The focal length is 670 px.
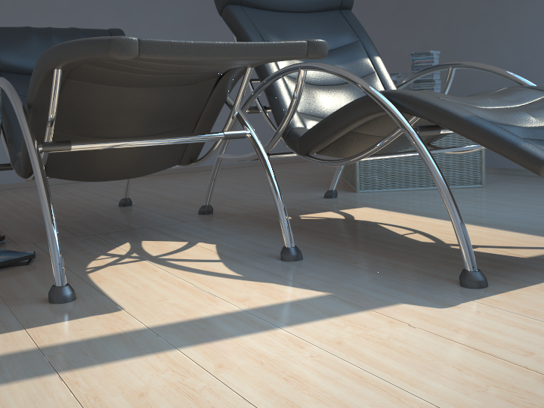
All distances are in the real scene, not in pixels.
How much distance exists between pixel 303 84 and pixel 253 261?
2.27ft

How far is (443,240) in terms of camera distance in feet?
8.07

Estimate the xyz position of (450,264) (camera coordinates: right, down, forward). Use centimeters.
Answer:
(55, 19, 210)

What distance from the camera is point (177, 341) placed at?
1.51 metres

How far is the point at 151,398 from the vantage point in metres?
1.22

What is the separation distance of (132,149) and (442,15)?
310 cm

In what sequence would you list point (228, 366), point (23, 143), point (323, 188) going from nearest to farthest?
point (228, 366) → point (23, 143) → point (323, 188)

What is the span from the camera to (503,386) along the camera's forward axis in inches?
47.7

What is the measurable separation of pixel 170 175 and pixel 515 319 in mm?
4069

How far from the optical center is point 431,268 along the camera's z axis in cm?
206

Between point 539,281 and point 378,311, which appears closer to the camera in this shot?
point 378,311

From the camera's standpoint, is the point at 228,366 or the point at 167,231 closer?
the point at 228,366

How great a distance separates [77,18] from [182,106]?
303 cm

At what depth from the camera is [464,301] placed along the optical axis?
5.63ft

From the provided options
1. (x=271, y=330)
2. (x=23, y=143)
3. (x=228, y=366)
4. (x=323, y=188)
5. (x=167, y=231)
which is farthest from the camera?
(x=323, y=188)

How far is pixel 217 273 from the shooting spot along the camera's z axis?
211 cm

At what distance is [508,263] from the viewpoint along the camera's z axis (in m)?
2.09

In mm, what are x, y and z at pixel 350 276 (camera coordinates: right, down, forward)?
(233, 214, 2012)

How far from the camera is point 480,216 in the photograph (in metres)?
2.92

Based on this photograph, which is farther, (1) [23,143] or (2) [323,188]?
(2) [323,188]

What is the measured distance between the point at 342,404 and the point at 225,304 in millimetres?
660

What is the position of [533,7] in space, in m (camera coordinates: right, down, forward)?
(1.62, -1.21, 4.12)

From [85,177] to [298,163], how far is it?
3583 mm
